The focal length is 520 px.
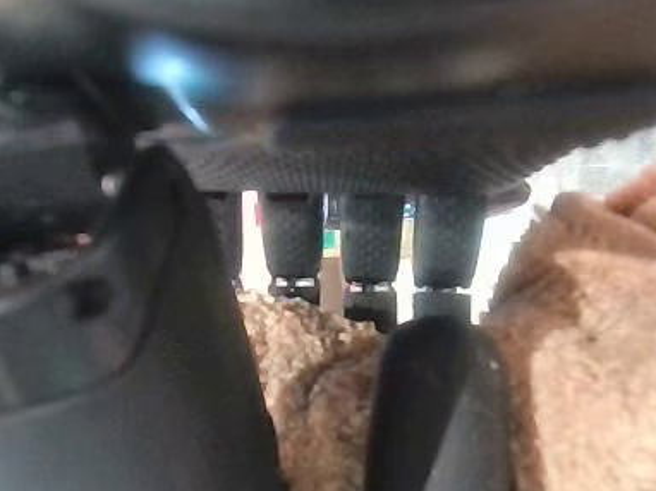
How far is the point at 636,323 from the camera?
8.4 cm

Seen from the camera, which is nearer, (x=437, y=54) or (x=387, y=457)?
(x=437, y=54)

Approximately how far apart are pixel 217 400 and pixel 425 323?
34 millimetres

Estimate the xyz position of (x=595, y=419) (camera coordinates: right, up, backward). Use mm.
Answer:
(43, -28, -80)

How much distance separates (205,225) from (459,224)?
8.0 cm

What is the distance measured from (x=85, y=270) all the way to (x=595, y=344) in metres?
0.077

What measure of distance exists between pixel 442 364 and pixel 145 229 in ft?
0.145

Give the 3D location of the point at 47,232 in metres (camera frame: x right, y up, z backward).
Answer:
(-0.029, 0.001, -0.054)

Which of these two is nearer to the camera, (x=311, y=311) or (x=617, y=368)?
(x=617, y=368)

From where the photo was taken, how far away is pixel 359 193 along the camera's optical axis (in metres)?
0.099

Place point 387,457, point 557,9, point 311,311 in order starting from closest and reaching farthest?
point 557,9 → point 387,457 → point 311,311

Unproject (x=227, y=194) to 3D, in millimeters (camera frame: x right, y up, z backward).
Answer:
(-23, 11, -122)

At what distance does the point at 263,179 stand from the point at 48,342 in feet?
0.162

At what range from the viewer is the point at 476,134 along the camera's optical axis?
0.066 metres

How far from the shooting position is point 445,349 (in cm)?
7.4

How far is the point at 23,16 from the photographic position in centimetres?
4.9

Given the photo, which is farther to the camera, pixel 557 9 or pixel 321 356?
pixel 321 356

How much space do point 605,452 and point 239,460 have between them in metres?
0.057

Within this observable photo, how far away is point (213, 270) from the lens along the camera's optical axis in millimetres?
63

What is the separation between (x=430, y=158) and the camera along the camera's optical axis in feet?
0.248

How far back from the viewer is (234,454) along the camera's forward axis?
0.217ft

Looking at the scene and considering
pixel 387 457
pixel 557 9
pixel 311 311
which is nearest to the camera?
pixel 557 9

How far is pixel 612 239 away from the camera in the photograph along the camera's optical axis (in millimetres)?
93
